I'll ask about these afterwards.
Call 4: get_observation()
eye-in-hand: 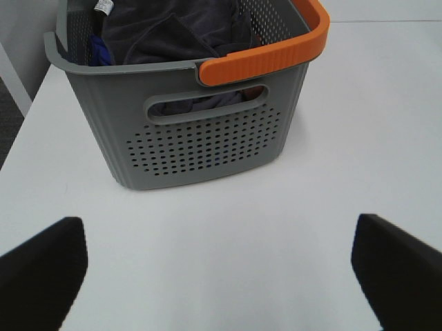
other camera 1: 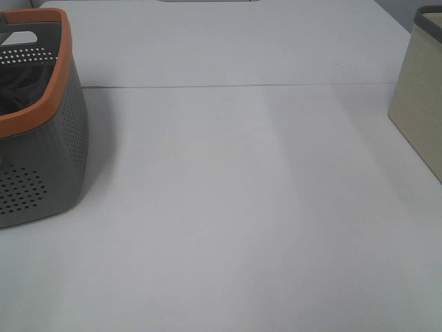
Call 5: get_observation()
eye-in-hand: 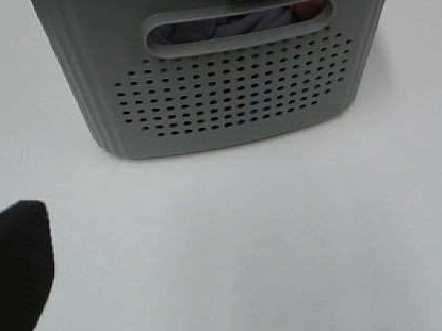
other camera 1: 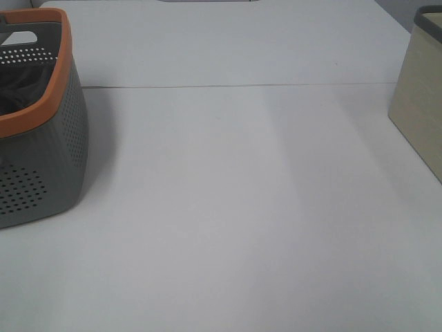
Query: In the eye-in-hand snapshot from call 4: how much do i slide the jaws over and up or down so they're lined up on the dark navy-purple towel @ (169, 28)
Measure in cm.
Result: 6.3 cm to the left / 6.2 cm up
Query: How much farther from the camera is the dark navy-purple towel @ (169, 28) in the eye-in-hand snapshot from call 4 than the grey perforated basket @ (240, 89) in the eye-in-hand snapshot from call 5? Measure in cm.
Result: 10.1 cm
